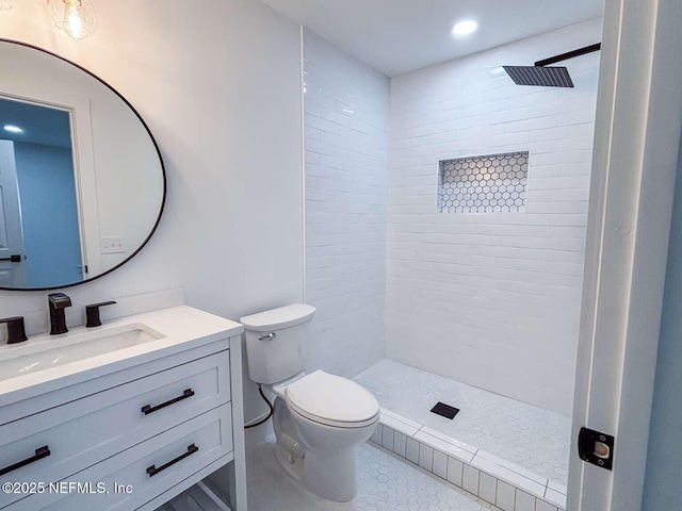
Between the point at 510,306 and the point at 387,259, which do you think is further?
the point at 387,259

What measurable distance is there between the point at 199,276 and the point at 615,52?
163cm

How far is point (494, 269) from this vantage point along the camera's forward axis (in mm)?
2396

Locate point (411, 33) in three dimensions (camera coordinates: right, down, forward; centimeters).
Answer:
(43, -136, 206)

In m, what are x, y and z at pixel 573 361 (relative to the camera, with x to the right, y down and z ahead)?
(1.48, 0.67, 2.15)

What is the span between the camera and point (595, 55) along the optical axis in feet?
6.34

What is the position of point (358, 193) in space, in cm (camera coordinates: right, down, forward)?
(13, -47, 253)

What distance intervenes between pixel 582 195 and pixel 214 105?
2.13 metres

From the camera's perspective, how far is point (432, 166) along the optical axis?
2596mm

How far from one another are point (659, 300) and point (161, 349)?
1.17 metres

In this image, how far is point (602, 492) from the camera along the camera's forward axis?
0.51m

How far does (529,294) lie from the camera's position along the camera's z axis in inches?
89.5

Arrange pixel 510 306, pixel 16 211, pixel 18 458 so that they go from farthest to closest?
pixel 510 306 → pixel 16 211 → pixel 18 458

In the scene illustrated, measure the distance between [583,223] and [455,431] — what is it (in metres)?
1.47

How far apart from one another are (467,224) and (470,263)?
292mm

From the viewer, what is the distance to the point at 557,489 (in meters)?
1.51

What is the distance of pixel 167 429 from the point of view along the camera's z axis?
42.9 inches

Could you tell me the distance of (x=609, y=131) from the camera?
1.54ft

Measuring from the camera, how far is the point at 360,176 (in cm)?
254

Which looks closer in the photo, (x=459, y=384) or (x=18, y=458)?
(x=18, y=458)

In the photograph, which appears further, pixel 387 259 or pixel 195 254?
pixel 387 259

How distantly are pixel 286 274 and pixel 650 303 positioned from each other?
1.77 meters

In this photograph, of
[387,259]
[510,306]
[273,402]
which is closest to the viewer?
[273,402]
